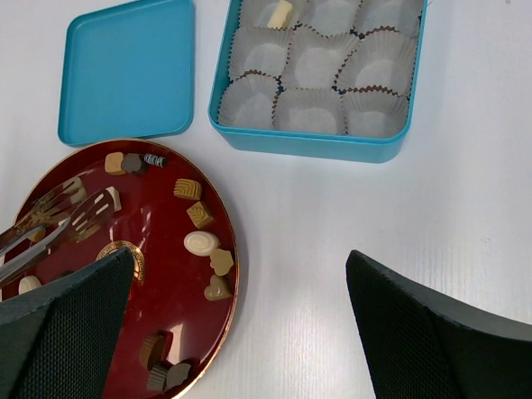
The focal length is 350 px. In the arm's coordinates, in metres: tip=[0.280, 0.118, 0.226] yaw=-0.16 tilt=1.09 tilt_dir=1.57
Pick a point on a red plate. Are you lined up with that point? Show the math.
Red plate: at (169, 303)
Where the gripper would land, going straight down: (306, 274)
Gap right in the image ≈ -0.147 m
Gap up in the image ≈ -0.032 m
Image right, in the arm's axes = (cos(yaw), sin(yaw)) = (cos(-0.16), sin(-0.16)) = (0.987, -0.159)
Image up, in the arm's axes = (-sin(yaw), cos(yaw)) = (0.159, 0.987)
Move = gap right * image right + gap up * image up = -0.147 * (0.987, -0.159) + (-0.032) * (0.159, 0.987) = (-0.150, -0.008) m
New position = tip + move = (0.280, 0.118) + (-0.150, -0.008) = (0.130, 0.110) m
Length of the move = sqrt((-0.150)^2 + (-0.008)^2) = 0.150 m
Lined up (within 0.02 m)? 0.150 >= 0.02, so no
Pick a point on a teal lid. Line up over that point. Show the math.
Teal lid: at (128, 65)
Where the gripper would land, going straight down: (306, 274)
Gap right in the image ≈ -0.218 m
Gap up in the image ≈ 0.265 m
Image right, in the arm's axes = (cos(yaw), sin(yaw)) = (cos(-0.16), sin(-0.16)) = (0.987, -0.159)
Image up, in the arm's axes = (-sin(yaw), cos(yaw)) = (0.159, 0.987)
Move = gap right * image right + gap up * image up = -0.218 * (0.987, -0.159) + 0.265 * (0.159, 0.987) = (-0.173, 0.296) m
New position = tip + move = (0.280, 0.118) + (-0.173, 0.296) = (0.107, 0.414) m
Length of the move = sqrt((-0.173)^2 + 0.296^2) = 0.343 m
Lined up already (within 0.02 m)? 0.343 >= 0.02, so no
